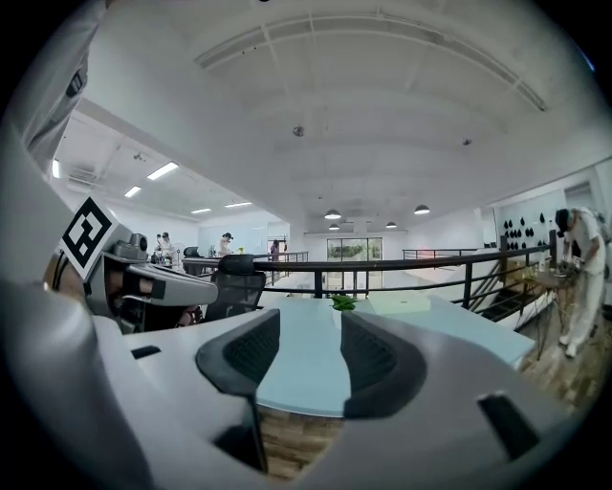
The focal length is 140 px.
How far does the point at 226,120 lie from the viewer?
62.67 inches

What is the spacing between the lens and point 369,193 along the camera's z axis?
5285mm

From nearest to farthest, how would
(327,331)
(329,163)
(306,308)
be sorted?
(327,331), (306,308), (329,163)

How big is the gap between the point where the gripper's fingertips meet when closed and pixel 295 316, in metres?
0.71

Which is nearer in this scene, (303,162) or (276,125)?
(276,125)

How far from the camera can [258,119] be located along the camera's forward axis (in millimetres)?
2175

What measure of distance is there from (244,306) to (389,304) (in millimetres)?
929

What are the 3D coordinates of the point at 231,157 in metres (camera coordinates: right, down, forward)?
(-1.293, -1.382, 1.991)

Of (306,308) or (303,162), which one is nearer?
(306,308)

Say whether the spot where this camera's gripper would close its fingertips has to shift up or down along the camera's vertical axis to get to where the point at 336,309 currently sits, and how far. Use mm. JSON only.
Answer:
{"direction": "down", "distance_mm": 233}

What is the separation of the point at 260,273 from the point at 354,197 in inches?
215.60

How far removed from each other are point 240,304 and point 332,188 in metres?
4.90

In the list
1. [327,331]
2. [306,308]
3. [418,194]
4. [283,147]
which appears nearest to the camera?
[327,331]

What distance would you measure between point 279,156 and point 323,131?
134.4 centimetres

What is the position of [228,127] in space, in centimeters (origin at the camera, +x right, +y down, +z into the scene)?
(-127.3, -175.3, 169.1)

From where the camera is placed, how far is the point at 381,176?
4.15 metres

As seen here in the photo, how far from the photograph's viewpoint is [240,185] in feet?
7.80

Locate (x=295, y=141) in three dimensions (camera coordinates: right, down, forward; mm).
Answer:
(-342, -2302, 2899)

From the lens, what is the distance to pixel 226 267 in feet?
3.42

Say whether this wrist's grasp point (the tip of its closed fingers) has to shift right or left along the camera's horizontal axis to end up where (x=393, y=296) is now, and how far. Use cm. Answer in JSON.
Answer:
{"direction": "right", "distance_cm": 51.2}

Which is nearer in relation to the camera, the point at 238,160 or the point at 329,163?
the point at 238,160

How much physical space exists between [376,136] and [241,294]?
12.279 ft

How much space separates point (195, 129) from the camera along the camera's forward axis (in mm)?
1210

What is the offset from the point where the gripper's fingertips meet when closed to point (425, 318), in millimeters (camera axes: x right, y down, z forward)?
(575, 328, 451)

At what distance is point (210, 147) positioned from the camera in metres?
1.55

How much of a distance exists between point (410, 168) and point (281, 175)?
12.557 ft

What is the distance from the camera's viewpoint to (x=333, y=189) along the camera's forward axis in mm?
5144
